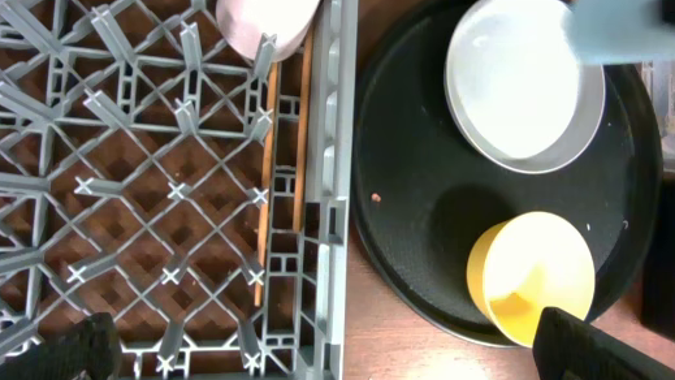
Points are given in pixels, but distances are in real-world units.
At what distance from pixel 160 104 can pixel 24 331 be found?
0.640 ft

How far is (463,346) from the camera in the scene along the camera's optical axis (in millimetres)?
417

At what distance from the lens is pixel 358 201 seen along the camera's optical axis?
15.28 inches

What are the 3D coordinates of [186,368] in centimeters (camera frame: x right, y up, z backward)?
(-12.0, -14.2, -33.4)

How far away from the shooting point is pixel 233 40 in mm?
334

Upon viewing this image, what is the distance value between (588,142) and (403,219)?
0.699 feet

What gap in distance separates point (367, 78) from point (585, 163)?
263mm

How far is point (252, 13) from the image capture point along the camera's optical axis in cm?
29.0

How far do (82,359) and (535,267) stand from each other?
0.432 metres

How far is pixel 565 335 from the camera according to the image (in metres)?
0.086

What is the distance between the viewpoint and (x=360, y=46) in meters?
0.401

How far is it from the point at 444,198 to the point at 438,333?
5.15 inches

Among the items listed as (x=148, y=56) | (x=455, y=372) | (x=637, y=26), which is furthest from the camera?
(x=455, y=372)

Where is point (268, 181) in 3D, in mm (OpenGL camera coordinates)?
(-57, 7, -350)

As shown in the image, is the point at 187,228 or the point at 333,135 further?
the point at 187,228

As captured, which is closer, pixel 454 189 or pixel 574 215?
pixel 454 189

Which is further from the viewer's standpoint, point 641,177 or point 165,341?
point 641,177

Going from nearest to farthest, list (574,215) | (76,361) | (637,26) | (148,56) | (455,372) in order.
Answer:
(76,361)
(637,26)
(148,56)
(455,372)
(574,215)

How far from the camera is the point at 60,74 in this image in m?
0.318

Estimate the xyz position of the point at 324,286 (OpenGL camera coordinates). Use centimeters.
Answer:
(-0.9, -6.6, -29.0)

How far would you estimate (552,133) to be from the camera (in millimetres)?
448

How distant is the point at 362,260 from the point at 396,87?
167 millimetres

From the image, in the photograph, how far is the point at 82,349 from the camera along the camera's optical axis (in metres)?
0.081
